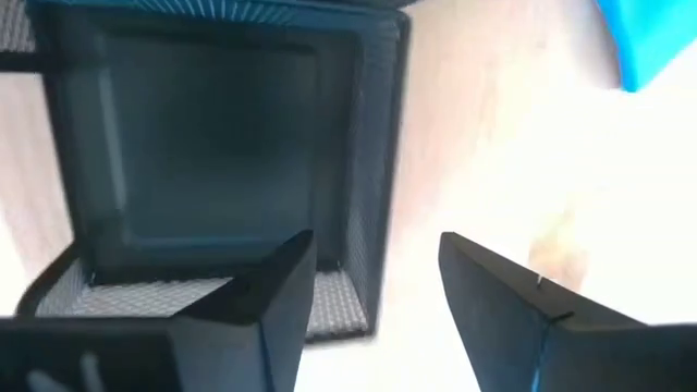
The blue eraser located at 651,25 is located 17 cm from the end effector's fingertips.
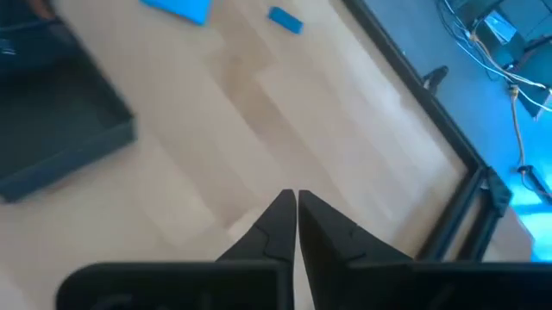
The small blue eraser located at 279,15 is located 36 cm from the end effector's fingertips.
